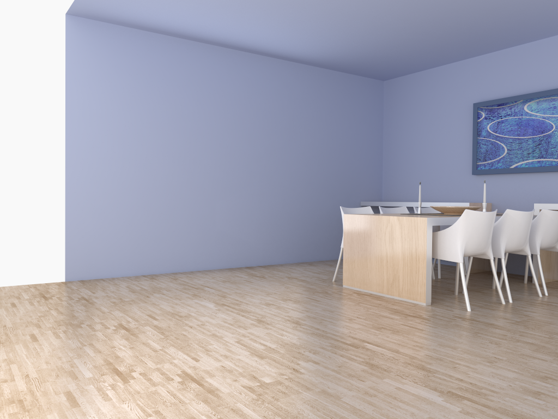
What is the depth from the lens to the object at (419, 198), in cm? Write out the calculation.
Edges: (420, 182), (419, 214)
True size across the line of sight ~ 33.8 cm
Size in the image = sqrt((420 - 419)**2 + (214 - 182)**2) = 32 px
Focal length ~ 480 px
Depth = focal length * true size / size in the image = 480 * 33.8 / 32 = 507.0 cm
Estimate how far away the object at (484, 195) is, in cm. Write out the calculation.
Edges: (484, 180), (484, 212)
True size across the line of sight ~ 30.1 cm
Size in the image = 212 - 180 = 32 px
Depth = focal length * true size / size in the image = 480 * 30.1 / 32 = 451.5 cm
